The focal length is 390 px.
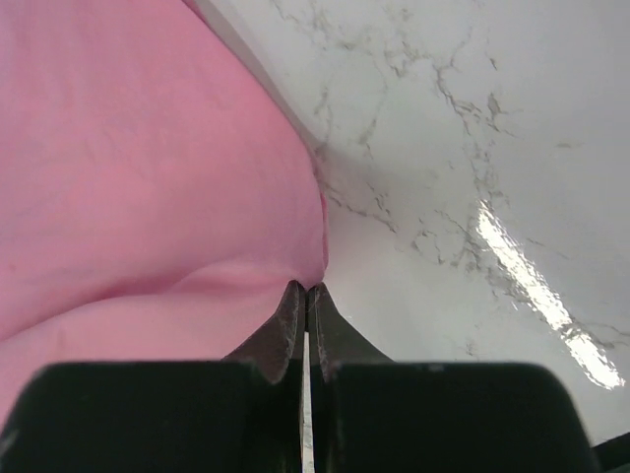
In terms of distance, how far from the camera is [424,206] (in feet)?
0.696

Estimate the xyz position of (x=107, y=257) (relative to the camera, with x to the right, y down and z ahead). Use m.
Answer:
(-0.151, 0.015, 0.280)

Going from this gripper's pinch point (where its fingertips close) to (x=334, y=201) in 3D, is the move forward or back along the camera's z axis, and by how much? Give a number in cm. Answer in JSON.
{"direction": "forward", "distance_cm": 7.9}

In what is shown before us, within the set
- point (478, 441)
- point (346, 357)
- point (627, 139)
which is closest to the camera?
point (478, 441)

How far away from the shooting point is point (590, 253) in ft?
0.620

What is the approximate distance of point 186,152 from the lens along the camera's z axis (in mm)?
257

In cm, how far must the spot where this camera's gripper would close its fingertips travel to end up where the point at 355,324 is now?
9.1

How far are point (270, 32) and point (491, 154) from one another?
148 millimetres

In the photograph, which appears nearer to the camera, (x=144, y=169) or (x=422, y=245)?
(x=422, y=245)

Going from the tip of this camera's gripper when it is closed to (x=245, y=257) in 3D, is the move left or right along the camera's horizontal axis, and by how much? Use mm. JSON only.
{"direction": "left", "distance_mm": 42}

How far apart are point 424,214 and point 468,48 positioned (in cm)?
8.9

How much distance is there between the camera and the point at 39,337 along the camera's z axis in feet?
0.960

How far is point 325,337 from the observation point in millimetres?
91

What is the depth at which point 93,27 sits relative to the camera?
271 mm

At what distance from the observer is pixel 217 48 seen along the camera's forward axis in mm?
242

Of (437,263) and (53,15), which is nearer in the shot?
(437,263)

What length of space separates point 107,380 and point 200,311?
23.0 centimetres

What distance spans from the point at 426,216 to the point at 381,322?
0.219ft

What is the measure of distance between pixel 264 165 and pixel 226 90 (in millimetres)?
54

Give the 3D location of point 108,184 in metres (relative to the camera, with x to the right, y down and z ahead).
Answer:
(-0.149, -0.038, 0.279)

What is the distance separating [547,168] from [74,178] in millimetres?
314

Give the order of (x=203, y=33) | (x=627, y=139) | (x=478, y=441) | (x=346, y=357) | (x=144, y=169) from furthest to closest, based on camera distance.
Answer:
(x=144, y=169) → (x=203, y=33) → (x=627, y=139) → (x=346, y=357) → (x=478, y=441)

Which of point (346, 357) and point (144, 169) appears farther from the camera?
point (144, 169)

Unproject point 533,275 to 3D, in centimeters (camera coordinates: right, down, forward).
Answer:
(11.4, 2.0, 19.8)

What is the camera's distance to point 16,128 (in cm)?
30.1

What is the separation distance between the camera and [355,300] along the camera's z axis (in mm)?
228

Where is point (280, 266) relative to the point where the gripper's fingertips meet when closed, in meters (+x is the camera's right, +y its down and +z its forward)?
(-0.019, -0.003, 0.091)
